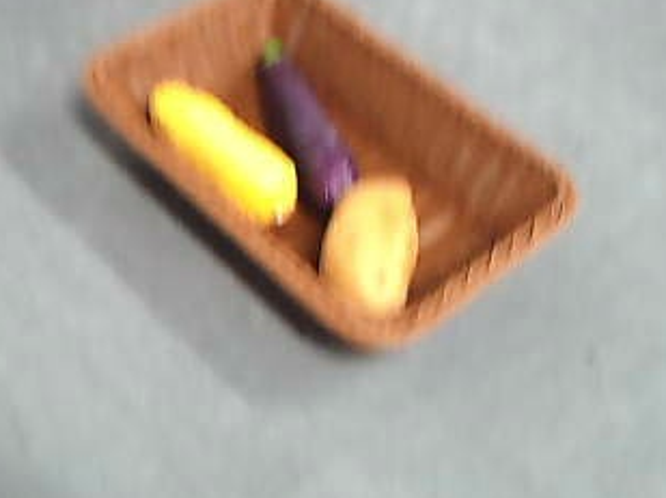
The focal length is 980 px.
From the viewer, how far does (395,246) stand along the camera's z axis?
59.9 centimetres

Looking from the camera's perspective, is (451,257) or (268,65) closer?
(451,257)

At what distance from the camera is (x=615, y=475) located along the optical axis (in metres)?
0.564

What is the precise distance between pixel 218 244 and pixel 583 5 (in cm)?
39.8

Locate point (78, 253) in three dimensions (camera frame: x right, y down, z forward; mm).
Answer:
(-164, 2, 627)

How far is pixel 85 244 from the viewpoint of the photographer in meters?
0.633

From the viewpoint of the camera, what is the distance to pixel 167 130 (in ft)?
2.167

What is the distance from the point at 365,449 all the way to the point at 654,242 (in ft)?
0.870

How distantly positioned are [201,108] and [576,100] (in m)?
0.293

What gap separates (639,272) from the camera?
0.667 metres

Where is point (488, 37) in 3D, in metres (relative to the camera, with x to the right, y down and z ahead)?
(0.122, -0.166, 0.812)

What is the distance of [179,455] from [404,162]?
0.274m

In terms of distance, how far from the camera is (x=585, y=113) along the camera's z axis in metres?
0.766

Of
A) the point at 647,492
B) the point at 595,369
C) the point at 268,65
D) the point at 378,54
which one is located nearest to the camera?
the point at 647,492

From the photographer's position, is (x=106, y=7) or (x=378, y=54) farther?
(x=106, y=7)

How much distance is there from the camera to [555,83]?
2.574 feet

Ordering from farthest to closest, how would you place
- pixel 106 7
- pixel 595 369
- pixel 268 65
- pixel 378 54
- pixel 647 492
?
pixel 106 7 → pixel 268 65 → pixel 378 54 → pixel 595 369 → pixel 647 492

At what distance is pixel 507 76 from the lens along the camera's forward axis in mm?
783

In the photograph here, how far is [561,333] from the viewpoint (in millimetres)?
626

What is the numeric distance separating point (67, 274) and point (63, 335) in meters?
0.048

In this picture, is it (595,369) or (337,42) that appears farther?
(337,42)

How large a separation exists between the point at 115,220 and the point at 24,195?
0.065m

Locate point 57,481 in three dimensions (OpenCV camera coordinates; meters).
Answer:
(-0.151, 0.127, 0.519)
